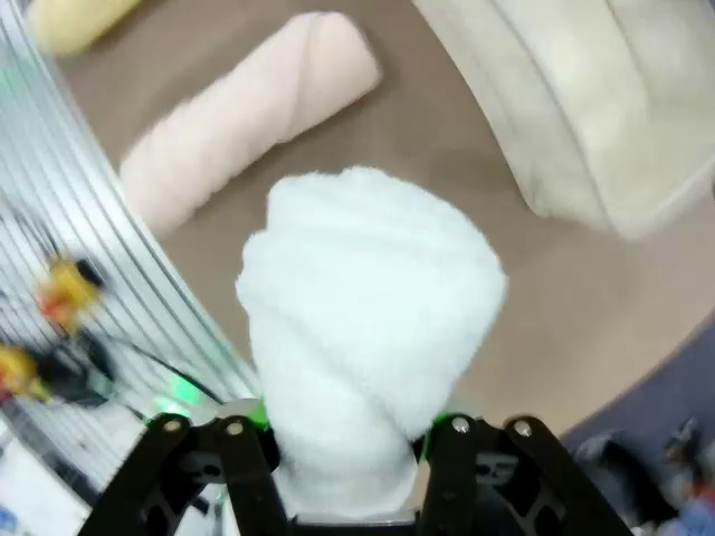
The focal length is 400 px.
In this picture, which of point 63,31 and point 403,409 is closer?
point 403,409

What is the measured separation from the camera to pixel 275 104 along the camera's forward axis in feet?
0.825

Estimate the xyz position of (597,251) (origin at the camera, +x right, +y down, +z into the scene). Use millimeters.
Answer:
(252, -25, 378)

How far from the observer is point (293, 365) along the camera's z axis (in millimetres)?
104

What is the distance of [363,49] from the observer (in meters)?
0.253

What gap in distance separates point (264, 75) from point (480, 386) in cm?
36.3

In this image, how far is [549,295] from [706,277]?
0.283 meters

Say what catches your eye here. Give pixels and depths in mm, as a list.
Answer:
- pink towel [246, 112]: 249 mm
- yellow towel [79, 17]: 224 mm
- white towel [369, 289]: 102 mm

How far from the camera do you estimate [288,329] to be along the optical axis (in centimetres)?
10.5

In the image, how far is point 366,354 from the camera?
0.099m

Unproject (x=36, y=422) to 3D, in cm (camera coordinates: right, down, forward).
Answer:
(-57.1, 26.1, 52.1)

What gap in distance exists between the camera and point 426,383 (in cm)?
10.5

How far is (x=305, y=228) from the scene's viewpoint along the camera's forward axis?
113 mm

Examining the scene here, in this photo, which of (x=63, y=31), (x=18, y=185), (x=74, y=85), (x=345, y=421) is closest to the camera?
(x=345, y=421)

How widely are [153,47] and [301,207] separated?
0.298 meters

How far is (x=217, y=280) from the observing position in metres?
0.355

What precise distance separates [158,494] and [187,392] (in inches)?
19.89

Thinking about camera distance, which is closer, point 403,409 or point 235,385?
point 403,409
